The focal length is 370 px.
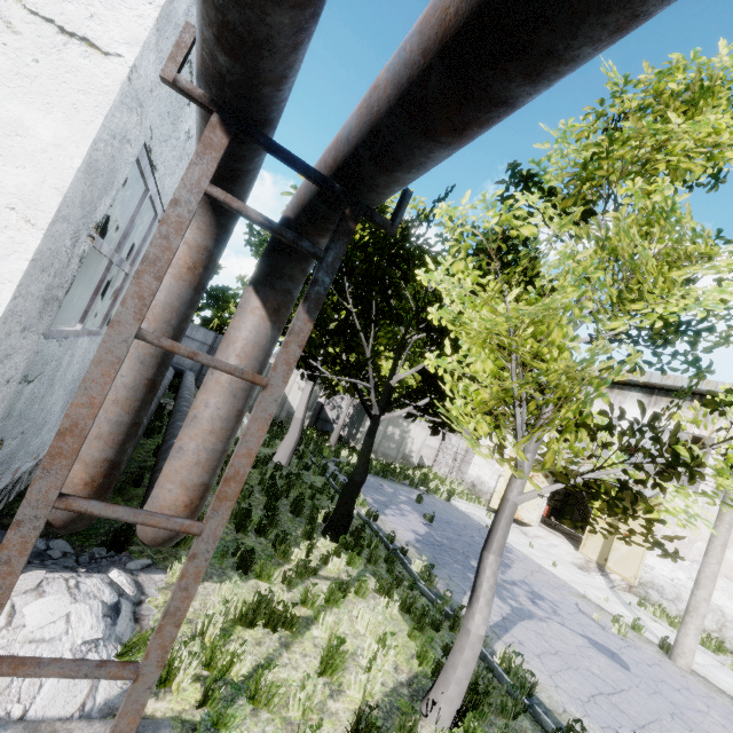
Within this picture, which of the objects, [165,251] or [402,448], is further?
[402,448]

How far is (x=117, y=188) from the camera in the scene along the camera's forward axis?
4.04 metres

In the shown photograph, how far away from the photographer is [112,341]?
2209 millimetres

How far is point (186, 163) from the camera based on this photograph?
6.61 metres

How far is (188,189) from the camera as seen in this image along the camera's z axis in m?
2.30

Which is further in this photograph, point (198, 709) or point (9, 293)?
point (198, 709)

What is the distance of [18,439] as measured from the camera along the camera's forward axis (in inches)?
183

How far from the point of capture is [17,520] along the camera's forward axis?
6.88ft

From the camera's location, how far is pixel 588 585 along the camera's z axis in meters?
15.0

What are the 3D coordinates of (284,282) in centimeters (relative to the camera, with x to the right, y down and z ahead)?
(-95, -97, 423)

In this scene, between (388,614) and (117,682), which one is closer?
(117,682)

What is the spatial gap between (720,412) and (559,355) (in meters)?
2.12

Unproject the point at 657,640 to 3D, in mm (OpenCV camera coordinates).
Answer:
(9009, 8478, 11328)

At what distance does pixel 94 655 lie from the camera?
3.46 m

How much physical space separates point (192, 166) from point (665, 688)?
13388mm

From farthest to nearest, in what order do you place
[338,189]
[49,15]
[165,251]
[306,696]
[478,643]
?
1. [478,643]
2. [306,696]
3. [49,15]
4. [338,189]
5. [165,251]

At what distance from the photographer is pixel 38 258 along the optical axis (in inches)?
121

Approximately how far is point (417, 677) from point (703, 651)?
1394cm

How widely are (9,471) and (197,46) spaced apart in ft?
18.6

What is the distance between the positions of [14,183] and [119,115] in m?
1.09

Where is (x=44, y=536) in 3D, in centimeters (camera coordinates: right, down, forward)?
(-446, 235, 507)

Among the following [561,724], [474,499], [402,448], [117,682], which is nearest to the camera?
[117,682]

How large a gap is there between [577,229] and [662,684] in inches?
429
